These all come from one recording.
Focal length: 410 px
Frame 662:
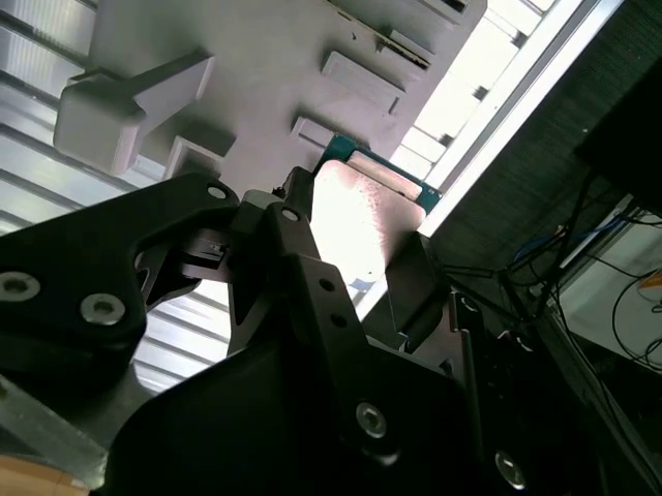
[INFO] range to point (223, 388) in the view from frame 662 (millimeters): 67
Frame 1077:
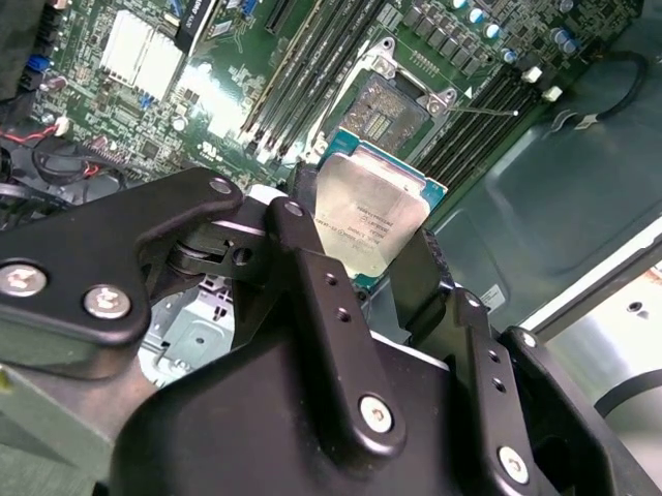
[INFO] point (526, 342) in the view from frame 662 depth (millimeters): 114
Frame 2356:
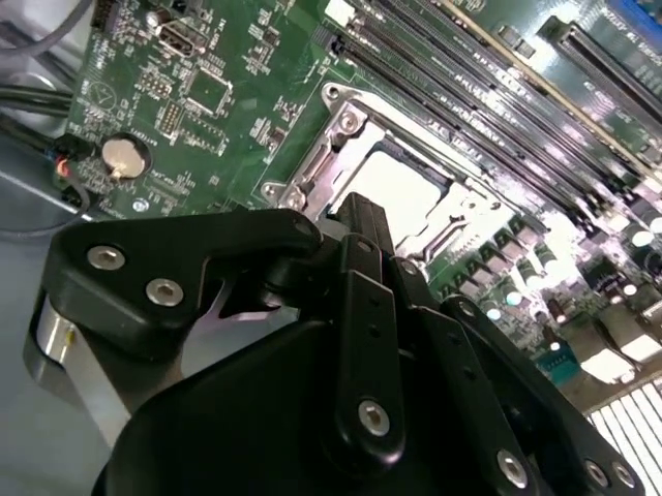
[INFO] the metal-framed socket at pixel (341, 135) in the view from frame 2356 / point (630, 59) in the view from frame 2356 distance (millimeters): 117
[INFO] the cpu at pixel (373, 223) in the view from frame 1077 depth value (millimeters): 153
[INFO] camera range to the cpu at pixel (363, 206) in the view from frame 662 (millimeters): 147
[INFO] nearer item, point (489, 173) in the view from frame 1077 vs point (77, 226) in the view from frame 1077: point (77, 226) in the view from frame 1077
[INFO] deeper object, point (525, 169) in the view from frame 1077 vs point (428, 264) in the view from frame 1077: point (525, 169) in the view from frame 1077
